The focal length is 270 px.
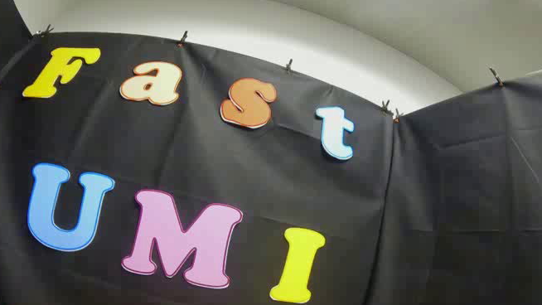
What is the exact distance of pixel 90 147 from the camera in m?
0.81

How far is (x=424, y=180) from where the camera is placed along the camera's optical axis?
1002 mm

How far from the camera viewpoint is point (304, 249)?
0.89 meters

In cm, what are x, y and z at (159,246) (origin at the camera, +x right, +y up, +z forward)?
(-35.1, -32.2, 74.8)

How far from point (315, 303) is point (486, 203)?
2.454ft

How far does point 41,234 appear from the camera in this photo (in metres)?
0.63

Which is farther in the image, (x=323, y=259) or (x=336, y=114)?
(x=336, y=114)

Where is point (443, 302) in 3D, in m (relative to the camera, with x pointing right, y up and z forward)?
(0.599, -0.524, 0.639)

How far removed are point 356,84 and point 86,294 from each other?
1575mm

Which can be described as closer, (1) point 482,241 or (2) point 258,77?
(1) point 482,241

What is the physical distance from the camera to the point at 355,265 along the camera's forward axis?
92.3 cm

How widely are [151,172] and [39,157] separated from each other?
0.47m

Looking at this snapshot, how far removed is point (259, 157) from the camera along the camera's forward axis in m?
0.99

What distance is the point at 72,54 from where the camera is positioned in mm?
944

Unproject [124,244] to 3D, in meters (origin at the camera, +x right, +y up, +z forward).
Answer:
(-0.462, -0.305, 0.716)

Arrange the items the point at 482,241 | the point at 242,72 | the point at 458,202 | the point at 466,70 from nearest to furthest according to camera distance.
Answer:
1. the point at 482,241
2. the point at 458,202
3. the point at 242,72
4. the point at 466,70

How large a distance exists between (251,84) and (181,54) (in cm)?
35.1

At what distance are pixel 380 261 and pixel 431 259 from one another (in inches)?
8.42

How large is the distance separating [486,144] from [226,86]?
41.17 inches

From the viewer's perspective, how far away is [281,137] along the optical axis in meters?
1.05

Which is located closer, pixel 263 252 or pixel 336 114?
pixel 263 252

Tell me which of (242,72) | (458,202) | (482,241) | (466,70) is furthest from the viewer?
(466,70)

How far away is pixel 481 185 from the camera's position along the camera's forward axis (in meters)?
0.76
